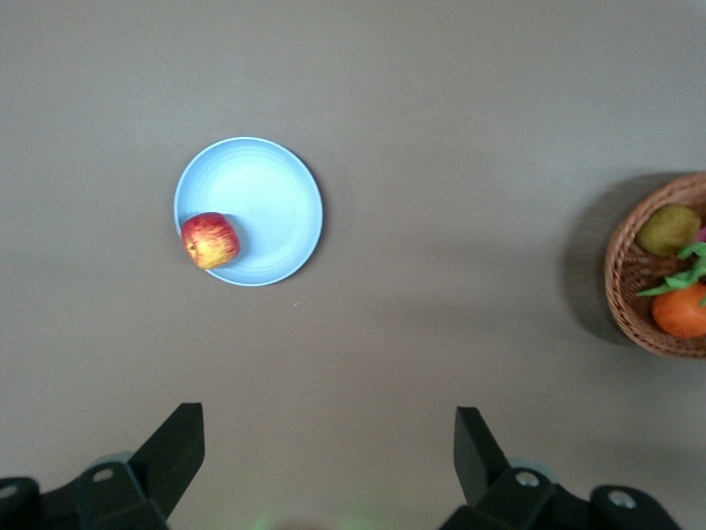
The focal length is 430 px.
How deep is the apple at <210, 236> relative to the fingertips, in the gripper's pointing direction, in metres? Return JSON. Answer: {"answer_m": 0.383}
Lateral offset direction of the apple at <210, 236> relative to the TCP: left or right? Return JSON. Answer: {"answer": "left"}
